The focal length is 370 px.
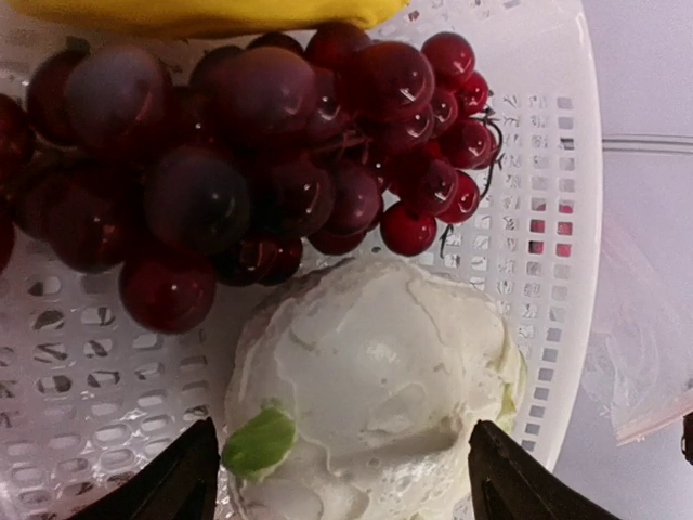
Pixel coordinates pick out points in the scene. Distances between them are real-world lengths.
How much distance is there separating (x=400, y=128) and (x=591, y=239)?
0.121 metres

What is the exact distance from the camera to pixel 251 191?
0.071 meters

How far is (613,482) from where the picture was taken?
543mm

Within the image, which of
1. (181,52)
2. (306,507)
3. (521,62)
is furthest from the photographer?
(521,62)

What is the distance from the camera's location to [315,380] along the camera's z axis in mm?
85

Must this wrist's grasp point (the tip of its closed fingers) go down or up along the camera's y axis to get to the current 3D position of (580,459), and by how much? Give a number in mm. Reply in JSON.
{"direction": "down", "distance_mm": 394}

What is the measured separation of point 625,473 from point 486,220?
799 millimetres

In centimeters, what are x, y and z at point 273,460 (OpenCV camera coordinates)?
(-1.7, 5.0, 7.9)

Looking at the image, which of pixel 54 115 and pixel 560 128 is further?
pixel 560 128

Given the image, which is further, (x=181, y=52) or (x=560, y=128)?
(x=560, y=128)

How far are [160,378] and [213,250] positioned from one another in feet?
0.223

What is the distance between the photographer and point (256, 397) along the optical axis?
87 millimetres

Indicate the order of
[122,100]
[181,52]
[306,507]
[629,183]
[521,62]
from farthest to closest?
1. [629,183]
2. [521,62]
3. [181,52]
4. [306,507]
5. [122,100]

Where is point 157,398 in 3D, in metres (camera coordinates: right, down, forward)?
(-0.061, 0.047, 0.105)

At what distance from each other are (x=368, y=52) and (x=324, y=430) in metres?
0.092

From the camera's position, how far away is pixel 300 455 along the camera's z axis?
8.0 centimetres

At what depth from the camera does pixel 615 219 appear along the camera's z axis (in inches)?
24.29

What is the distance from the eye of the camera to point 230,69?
0.209 ft

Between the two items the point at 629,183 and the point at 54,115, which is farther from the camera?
the point at 629,183

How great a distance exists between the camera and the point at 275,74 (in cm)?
6.4

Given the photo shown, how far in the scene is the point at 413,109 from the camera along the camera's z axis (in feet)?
0.282

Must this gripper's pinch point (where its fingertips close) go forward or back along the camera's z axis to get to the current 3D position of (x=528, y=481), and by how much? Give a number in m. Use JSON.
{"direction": "back", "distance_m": 0.034}

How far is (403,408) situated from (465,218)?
0.076 meters

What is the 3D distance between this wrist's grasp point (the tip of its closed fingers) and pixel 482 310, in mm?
57

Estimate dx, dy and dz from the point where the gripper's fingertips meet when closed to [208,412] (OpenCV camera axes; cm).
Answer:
(-4.9, 0.5, 2.7)

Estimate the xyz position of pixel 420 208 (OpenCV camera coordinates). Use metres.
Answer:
(0.024, -0.015, 0.114)

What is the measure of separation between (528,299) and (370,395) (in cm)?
11.7
